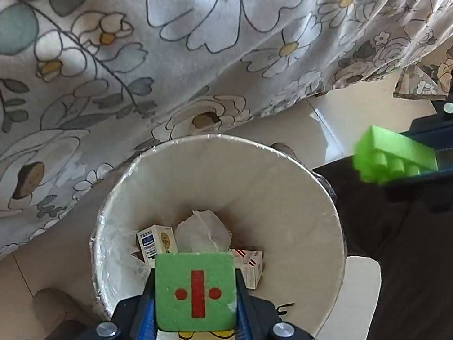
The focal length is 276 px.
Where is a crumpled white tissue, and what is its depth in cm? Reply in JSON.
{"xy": [202, 229], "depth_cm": 42.6}
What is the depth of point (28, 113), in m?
0.089
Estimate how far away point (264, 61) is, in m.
0.155
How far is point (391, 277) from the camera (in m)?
0.236
